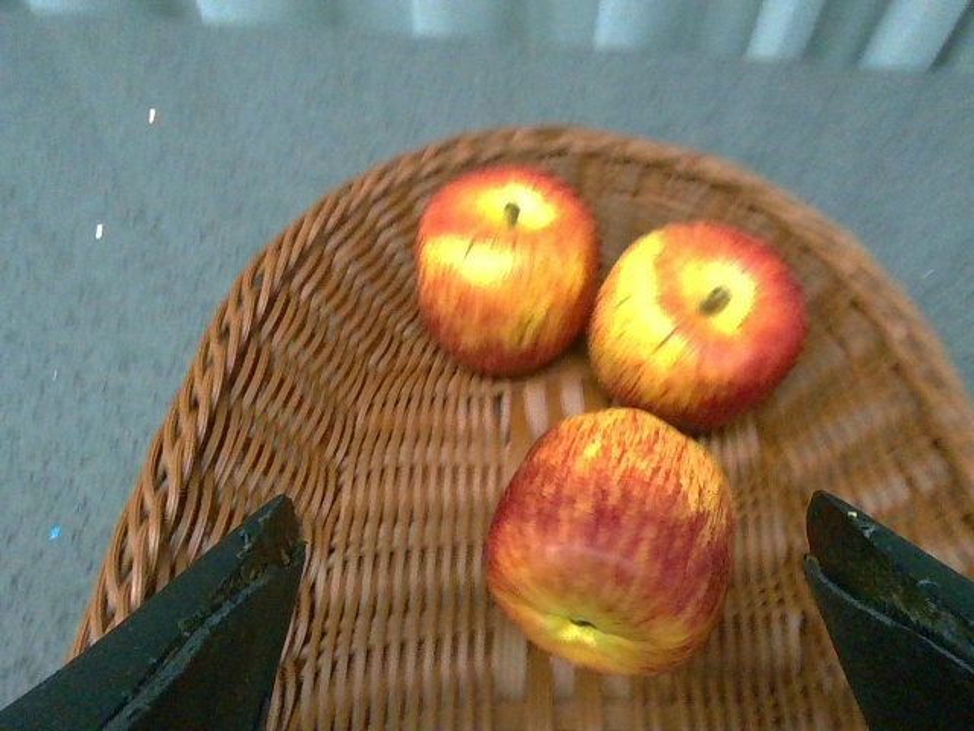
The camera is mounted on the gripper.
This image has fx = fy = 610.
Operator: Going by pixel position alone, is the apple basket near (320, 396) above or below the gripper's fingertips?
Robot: The apple basket near (320, 396) appears above the gripper's fingertips in the 2D image.
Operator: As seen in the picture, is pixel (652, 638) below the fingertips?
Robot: Yes.
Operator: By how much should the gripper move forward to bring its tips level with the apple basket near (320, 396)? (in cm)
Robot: 11cm or so.
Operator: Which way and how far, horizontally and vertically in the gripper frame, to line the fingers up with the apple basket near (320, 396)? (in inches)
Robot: It's 3in to the left and 2in down.
